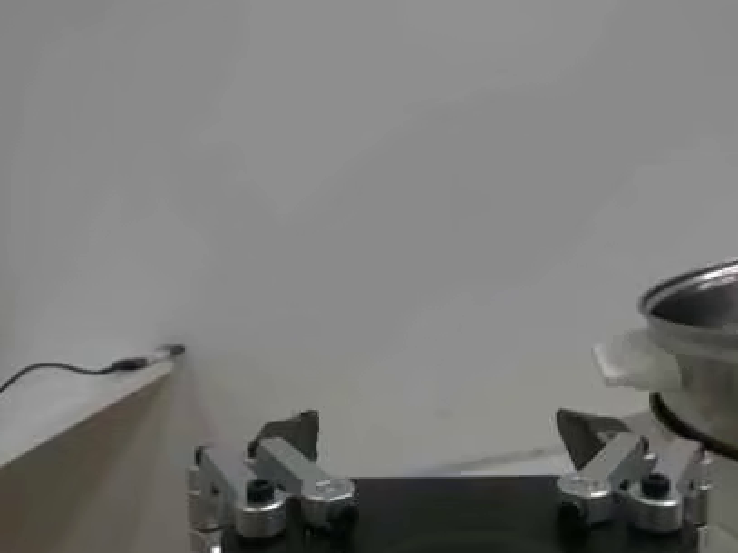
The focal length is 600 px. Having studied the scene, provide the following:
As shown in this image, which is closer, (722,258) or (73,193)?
(722,258)

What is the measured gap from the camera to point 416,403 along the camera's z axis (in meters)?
0.725

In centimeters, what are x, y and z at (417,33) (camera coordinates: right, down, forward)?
(5.7, -27.9, 68.4)

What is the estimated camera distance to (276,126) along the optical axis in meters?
0.712

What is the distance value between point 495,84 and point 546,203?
5.88 inches

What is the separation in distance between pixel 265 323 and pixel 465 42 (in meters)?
0.406

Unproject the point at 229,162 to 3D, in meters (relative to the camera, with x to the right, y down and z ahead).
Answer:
(-0.165, -0.136, 0.722)

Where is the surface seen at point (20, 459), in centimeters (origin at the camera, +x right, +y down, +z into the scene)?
(-44.6, 23.5, 78.8)

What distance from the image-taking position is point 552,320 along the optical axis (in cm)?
69.6

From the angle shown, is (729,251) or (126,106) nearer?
(729,251)

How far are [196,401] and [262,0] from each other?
48.7cm

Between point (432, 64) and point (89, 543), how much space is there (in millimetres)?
742

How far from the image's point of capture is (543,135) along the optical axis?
26.61 inches

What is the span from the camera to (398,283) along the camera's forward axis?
0.712 metres

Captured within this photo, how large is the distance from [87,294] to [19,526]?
32.6 centimetres

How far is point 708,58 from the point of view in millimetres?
645

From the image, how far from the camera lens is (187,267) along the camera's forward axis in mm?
740

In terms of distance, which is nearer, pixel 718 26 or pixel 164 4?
pixel 718 26

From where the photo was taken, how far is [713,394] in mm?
314

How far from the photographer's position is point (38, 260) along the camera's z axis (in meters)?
0.762

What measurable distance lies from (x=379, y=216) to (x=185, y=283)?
252 mm
